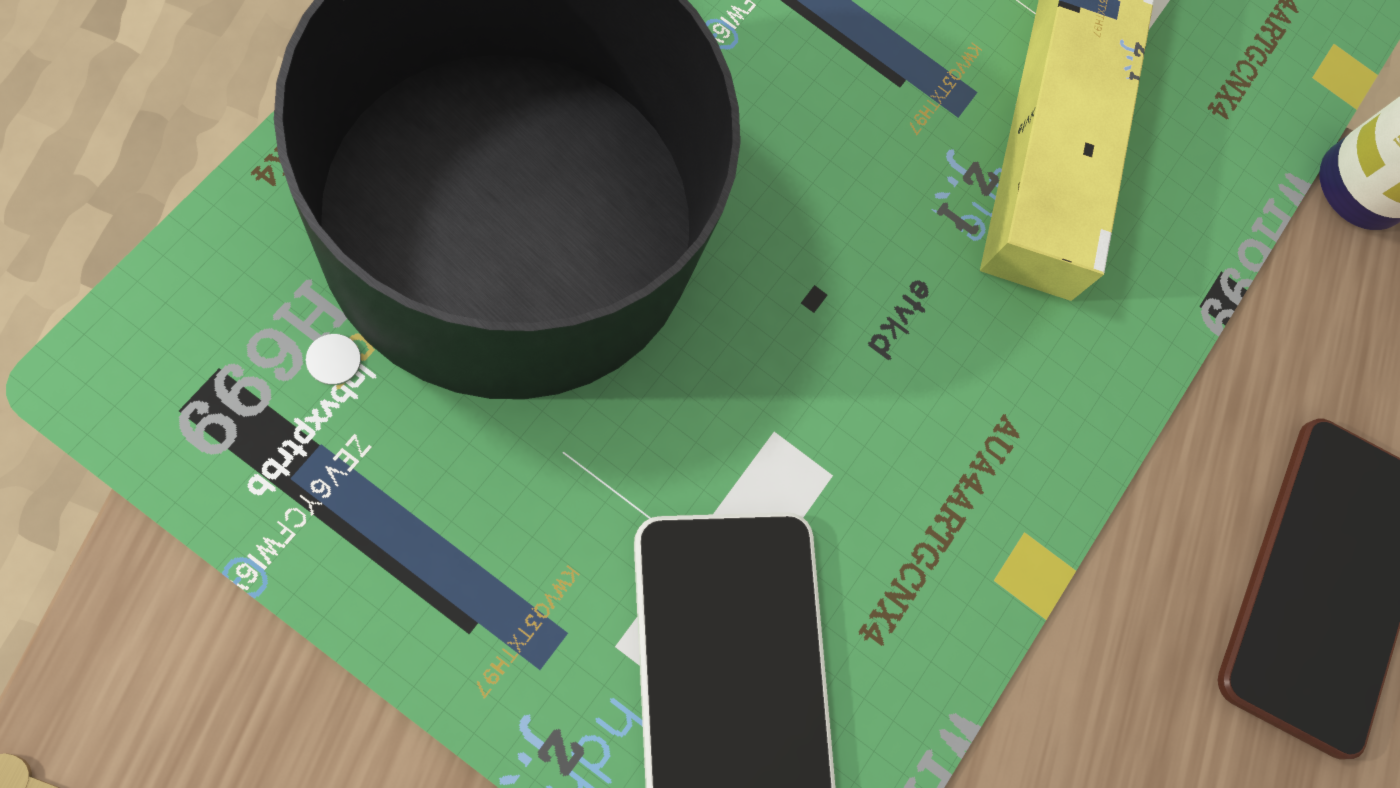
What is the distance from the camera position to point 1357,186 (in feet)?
1.993

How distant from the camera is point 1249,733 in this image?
0.545m

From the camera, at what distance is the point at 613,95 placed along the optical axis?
0.576m

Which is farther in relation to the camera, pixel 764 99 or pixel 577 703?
pixel 764 99

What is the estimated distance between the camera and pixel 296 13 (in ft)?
4.346

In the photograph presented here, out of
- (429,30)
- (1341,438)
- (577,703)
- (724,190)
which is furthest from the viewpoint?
(1341,438)

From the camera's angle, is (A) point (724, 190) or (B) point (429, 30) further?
(B) point (429, 30)

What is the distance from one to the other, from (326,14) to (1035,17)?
347 millimetres

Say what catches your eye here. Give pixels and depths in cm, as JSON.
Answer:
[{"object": "phone", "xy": [1322, 595], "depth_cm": 56.0}, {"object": "coin", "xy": [333, 359], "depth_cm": 52.2}]

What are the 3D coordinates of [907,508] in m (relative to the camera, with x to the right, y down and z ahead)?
(0.090, 0.050, 0.546)

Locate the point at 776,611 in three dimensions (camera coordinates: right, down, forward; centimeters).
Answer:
(3.1, 8.9, 51.6)

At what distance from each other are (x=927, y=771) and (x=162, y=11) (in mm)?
1156

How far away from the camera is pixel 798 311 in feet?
1.852

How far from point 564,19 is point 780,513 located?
23.1 centimetres

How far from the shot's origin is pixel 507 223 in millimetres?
550

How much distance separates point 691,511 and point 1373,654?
1.013ft

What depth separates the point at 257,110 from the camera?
4.223 feet

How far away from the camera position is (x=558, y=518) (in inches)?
20.50
